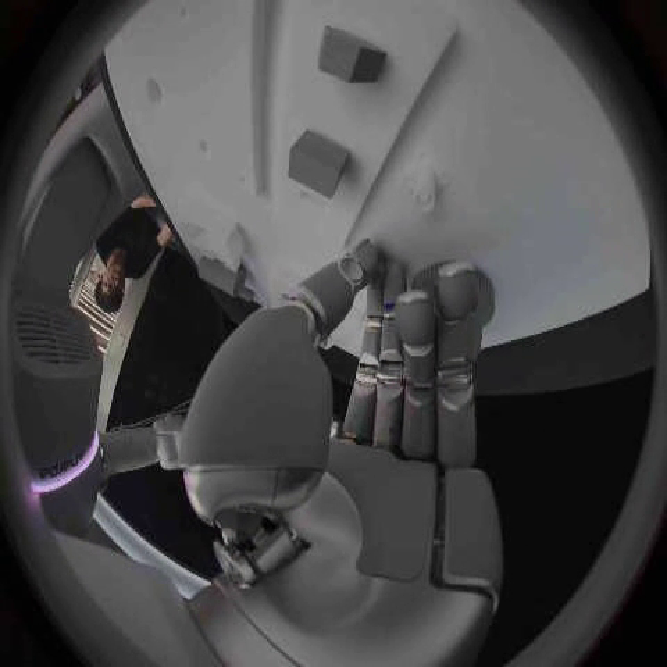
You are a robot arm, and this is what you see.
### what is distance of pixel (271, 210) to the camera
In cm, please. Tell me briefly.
Roughly 12.7 cm.

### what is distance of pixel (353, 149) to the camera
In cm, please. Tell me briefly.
Roughly 6.9 cm.

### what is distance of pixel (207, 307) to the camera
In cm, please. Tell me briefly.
Roughly 125.2 cm.

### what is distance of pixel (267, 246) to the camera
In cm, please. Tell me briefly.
Roughly 16.7 cm.

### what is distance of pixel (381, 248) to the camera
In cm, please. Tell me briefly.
Roughly 12.4 cm.

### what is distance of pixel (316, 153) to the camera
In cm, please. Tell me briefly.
Roughly 6.4 cm.

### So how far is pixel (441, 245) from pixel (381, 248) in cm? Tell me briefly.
Straight line: 4.1 cm.

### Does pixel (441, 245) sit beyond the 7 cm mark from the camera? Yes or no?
Yes.

